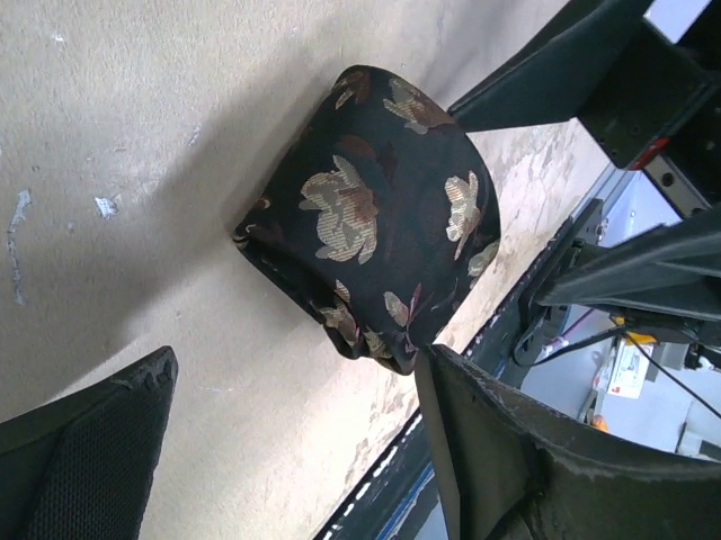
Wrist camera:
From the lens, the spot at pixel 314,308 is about 16.8 centimeters away.
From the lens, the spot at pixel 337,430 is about 26.8 centimeters away.
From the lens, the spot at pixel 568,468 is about 6.9 centimeters away.
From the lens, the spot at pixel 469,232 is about 17.8 centimeters away.
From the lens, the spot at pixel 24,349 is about 12.7 centimeters away.
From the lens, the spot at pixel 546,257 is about 48.6 centimeters away.
